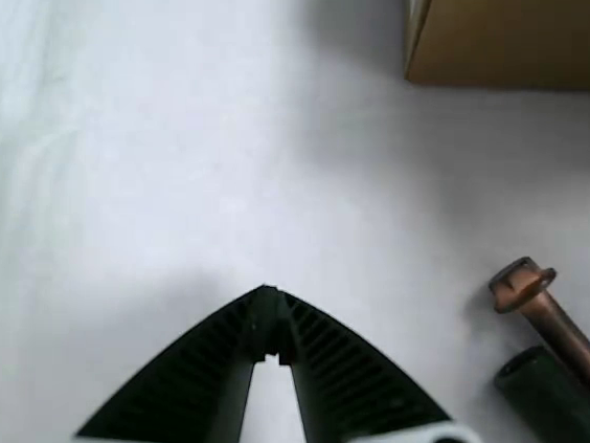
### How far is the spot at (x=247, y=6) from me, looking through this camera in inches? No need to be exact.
roughly 8 inches

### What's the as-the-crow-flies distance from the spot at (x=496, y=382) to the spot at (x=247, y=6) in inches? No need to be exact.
roughly 7 inches

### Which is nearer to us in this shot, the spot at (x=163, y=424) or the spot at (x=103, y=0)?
the spot at (x=163, y=424)

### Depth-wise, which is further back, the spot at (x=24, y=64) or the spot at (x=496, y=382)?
the spot at (x=24, y=64)

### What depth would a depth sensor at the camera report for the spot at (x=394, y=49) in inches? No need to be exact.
roughly 8 inches

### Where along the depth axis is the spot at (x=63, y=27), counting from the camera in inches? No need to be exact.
roughly 8 inches

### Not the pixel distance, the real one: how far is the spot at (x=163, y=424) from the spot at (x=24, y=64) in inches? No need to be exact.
roughly 7 inches

